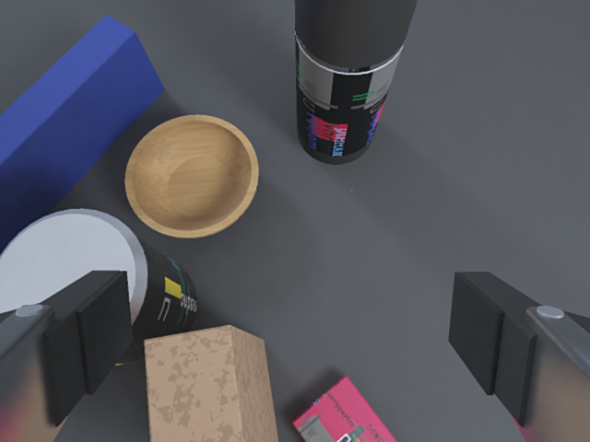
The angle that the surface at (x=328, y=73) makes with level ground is 90 degrees.
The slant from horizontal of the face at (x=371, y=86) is 90 degrees.
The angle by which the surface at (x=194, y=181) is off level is 0 degrees.
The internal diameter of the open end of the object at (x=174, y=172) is 8.3 centimeters.
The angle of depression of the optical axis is 72 degrees.
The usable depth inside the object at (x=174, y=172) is 2.4 centimeters.
